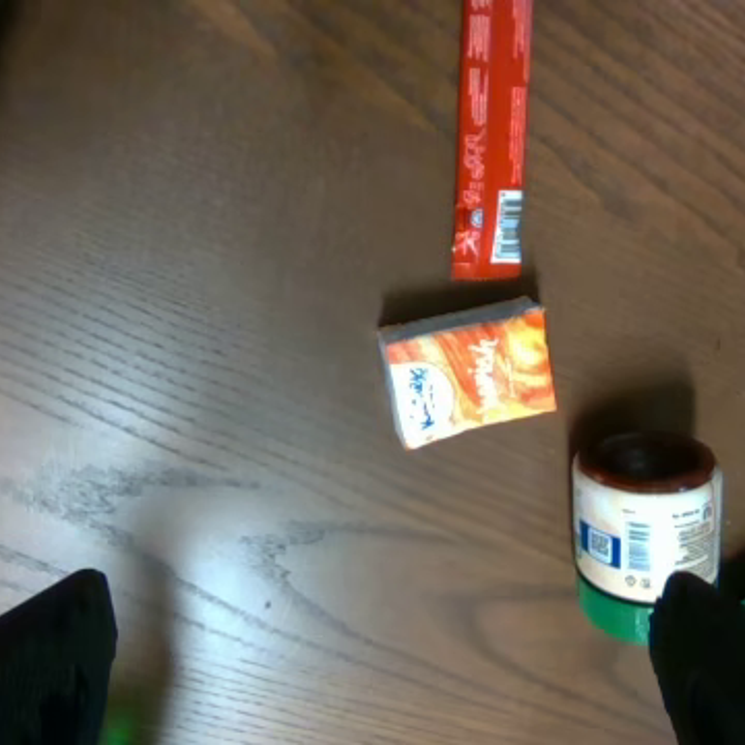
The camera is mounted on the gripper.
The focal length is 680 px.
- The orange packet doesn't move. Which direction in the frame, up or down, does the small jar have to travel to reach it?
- up
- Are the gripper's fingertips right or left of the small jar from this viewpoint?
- left
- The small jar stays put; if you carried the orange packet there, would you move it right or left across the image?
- right
